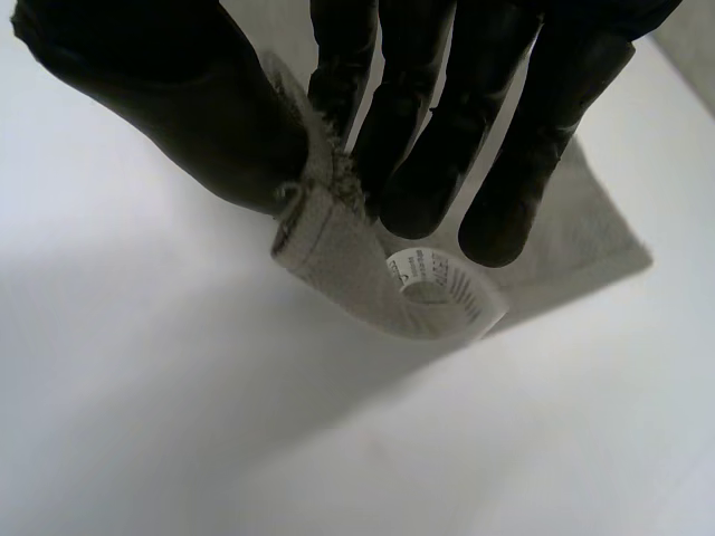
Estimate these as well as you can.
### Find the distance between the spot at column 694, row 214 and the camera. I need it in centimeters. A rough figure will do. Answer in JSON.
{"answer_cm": 46}

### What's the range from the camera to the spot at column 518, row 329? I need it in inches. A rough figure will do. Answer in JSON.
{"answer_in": 13}

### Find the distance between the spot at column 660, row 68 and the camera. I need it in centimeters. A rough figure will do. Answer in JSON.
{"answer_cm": 58}

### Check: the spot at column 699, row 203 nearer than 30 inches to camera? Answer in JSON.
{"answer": true}

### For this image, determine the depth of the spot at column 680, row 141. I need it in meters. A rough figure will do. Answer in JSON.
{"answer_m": 0.52}

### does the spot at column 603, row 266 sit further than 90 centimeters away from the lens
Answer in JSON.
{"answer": false}

